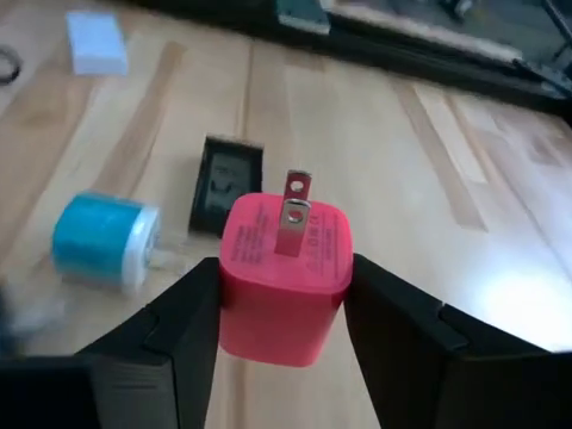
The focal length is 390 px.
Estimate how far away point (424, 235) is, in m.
0.233
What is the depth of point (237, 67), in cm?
31.7
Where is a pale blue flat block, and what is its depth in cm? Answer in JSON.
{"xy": [97, 44], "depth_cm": 26.1}
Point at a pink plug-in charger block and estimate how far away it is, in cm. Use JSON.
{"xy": [284, 277], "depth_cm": 9.2}
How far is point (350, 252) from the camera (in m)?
0.098
